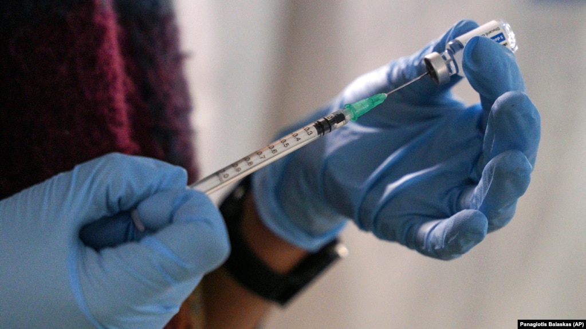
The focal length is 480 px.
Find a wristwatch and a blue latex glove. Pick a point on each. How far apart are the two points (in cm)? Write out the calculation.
Wristwatch: at (258, 268), depth: about 27.0 cm
Blue latex glove: at (413, 159), depth: about 21.4 cm
Difference across the image: about 9.5 cm
Depth difference = 27.0 - 21.4 = 5.6 cm
Straight-line distance = sqrt(difference across the image^2 + depth difference^2) = sqrt(9.5^2 + 5.6^2) = 11.0 cm
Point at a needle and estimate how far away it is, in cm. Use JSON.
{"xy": [408, 83], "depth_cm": 19.3}
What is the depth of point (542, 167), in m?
0.244
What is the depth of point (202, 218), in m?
0.169
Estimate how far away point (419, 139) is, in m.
0.216
